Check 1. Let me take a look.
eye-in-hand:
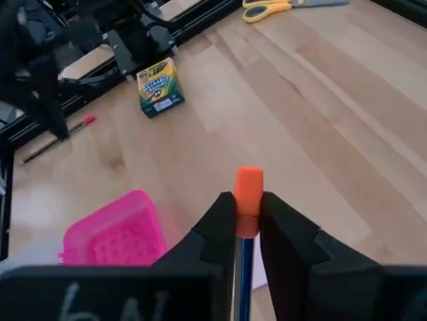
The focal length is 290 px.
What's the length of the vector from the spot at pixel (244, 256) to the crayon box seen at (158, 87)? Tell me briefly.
Looks like 431 mm.
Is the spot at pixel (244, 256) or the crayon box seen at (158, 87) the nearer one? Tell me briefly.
The nearer one is the spot at pixel (244, 256).
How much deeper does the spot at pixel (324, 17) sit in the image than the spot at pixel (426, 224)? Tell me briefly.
Around 202 mm, I think.
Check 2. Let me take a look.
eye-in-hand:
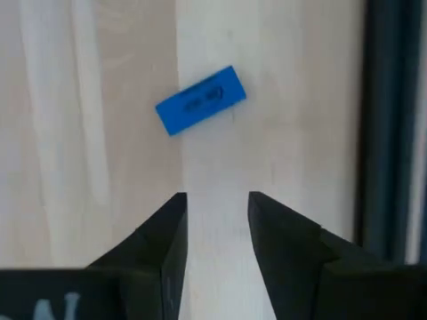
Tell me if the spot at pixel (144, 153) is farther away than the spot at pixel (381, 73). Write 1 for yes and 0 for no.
1
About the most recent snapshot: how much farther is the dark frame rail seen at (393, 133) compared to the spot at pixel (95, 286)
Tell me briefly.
Roughly 121 mm.
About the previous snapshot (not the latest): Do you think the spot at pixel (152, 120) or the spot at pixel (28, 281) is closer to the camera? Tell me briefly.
The spot at pixel (28, 281) is in front.
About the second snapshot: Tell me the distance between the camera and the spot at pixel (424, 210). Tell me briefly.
The depth is 169 mm.
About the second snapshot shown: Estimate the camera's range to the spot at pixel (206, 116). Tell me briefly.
Approximately 161 mm.
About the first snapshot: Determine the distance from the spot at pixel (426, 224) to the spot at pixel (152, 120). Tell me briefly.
About 409 mm apart.
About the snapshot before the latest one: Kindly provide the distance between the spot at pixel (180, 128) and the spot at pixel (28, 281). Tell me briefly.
Straight line: 437 mm.
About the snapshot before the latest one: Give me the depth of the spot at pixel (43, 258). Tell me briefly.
Roughly 431 mm from the viewpoint.
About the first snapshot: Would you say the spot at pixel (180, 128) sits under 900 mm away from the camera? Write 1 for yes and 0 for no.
1
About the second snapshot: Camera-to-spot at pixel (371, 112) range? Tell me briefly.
156 mm or so.
